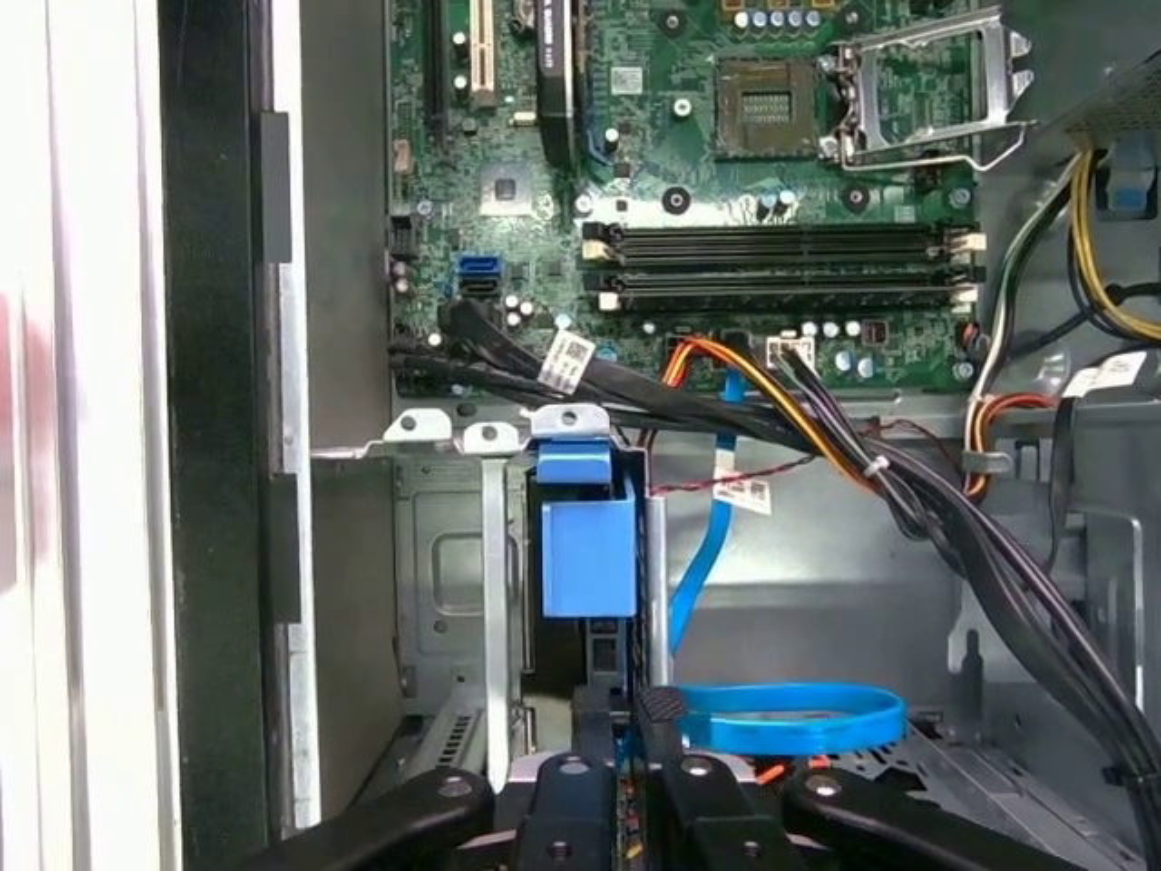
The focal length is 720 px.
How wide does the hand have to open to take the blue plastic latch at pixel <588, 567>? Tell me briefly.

Something like 21 millimetres.

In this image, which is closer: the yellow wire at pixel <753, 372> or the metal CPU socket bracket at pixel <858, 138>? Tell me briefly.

The yellow wire, I think.

